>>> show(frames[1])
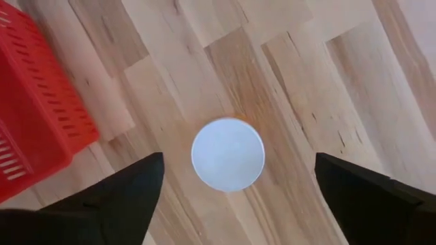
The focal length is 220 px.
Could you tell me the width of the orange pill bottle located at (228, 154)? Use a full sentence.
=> The span of the orange pill bottle located at (228, 154) from edge to edge is 4.4 centimeters.
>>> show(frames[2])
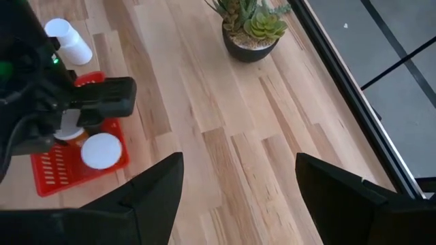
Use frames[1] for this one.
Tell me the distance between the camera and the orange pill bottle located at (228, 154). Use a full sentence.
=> Measured from the camera, the orange pill bottle located at (228, 154) is 13.2 centimeters away.
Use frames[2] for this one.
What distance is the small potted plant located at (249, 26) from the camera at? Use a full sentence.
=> The camera sees the small potted plant located at (249, 26) at a depth of 36.0 centimeters.
